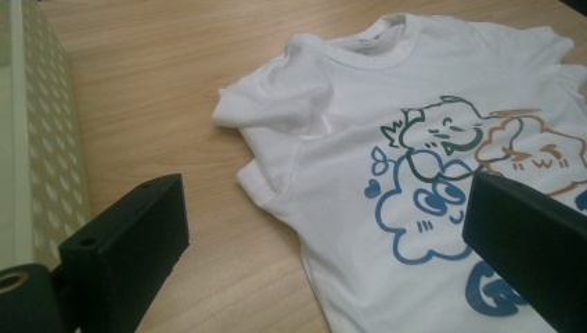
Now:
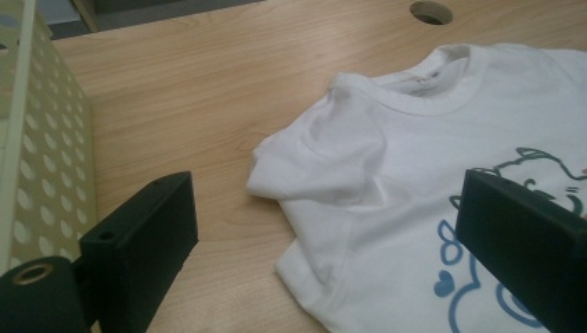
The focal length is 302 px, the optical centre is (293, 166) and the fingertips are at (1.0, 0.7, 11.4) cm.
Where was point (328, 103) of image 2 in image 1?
[285, 58]
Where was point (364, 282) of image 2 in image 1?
[309, 187]
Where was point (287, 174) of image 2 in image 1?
[247, 107]
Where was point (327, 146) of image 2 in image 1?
[281, 89]
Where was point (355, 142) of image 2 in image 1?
[305, 85]
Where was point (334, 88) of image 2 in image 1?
[289, 45]
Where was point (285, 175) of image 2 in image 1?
[245, 108]
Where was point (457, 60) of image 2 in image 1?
[396, 26]
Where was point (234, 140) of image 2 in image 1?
[203, 89]
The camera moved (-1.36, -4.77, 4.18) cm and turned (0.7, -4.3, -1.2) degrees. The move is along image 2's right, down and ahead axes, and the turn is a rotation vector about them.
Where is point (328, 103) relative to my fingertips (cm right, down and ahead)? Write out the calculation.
In image 1: (285, 58)
Lens distortion: small
Without the rotation = (285, 58) rotated by (-0.7, 4.3, 1.2) degrees = (310, 62)
Shift in y = 62 - 103 = -41 px
Pixels from centre = 62 - 166 = -104 px
Depth = (focal length × move down - pixels from centre × move ahead) / shift = (302 × (-4.77) - (-104) × 4.18) / (-41) = (-1440.54 - (-434.72)) / (-41) = -1005.82 / (-41) = 24.5 cm
Right of the camera = (x - centre x) × depth / focal length = (328 - 293) × 24.5 / 302 = 2.8 cm
Down from the camera = (y - centre y) × depth / focal length = (103 - 166) × 24.5 / 302 = -5.1 cm
From the fingertips = (right, down, depth) - fingertips = (2.8, -5.1, 24.5) - (1.0, 0.7, 11.4) = (1.8, -5.8, 13.1) cm
Between the fingers? no
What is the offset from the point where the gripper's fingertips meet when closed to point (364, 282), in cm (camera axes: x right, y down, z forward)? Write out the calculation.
In image 1: (309, 187)
Lens distortion: small
Without the rotation = (309, 187) rotated by (-0.7, 4.3, 1.2) degrees = (331, 191)
Shift in y = 191 - 282 = -91 px
Pixels from centre = 191 - 166 = 25 px
Depth = (focal length × move down - pixels from centre × move ahead) / shift = (302 × (-4.77) - 25 × 4.18) / (-91) = (-1440.54 - 104.5) / (-91) = -1545.04 / (-91) = 17.0 cm
Right of the camera = (x - centre x) × depth / focal length = (364 - 293) × 17.0 / 302 = 4.0 cm
Down from the camera = (y - centre y) × depth / focal length = (282 - 166) × 17.0 / 302 = 6.5 cm
From the fingertips = (right, down, depth) - fingertips = (4.0, 6.5, 17.0) - (1.0, 0.7, 11.4) = (3.0, 5.8, 5.6) cm
Between the fingers? no
